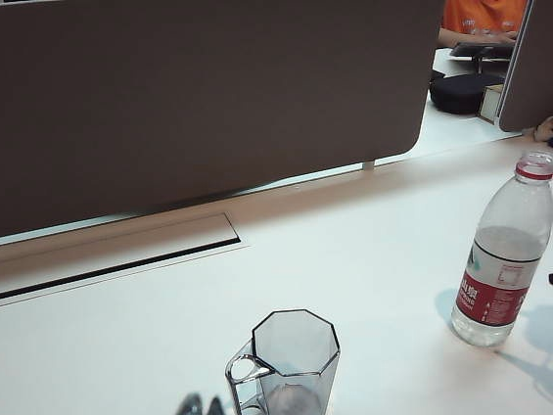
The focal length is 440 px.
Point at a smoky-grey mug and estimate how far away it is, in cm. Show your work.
Location: (294, 376)
Edges: (230, 359), (333, 382)
Apparent span = sqrt((333 - 230)**2 + (382 - 359)**2) = 106 px
Real span ~ 9.5 cm
Depth = focal length * real span / apparent span = 440 * 9.5 / 106 = 39.4 cm
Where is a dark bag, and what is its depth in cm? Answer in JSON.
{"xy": [460, 90], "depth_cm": 108.8}
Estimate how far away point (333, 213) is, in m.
0.759
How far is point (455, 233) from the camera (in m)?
0.699
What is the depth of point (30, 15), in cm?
54.0
